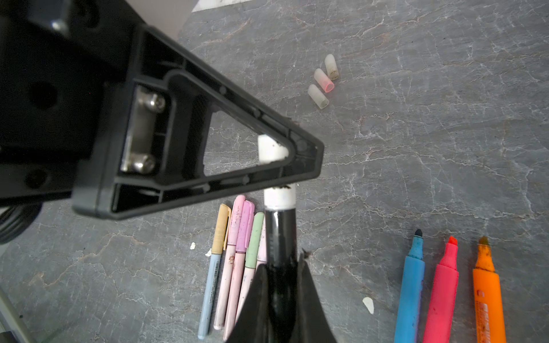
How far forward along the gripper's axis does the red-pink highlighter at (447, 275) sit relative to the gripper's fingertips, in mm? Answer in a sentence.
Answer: Looking down the gripper's axis, the fingertips are behind the red-pink highlighter at (447, 275) by 44 mm.
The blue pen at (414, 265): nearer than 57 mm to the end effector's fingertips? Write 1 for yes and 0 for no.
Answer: 0
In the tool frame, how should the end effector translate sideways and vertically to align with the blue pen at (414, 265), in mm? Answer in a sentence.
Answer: To center the blue pen at (414, 265) on the tool axis, the gripper moves 118 mm to the right and 60 mm down.
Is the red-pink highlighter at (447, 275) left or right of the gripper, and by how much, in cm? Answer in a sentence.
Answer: The off-center distance of the red-pink highlighter at (447, 275) from the gripper centerline is 13.8 cm to the right.
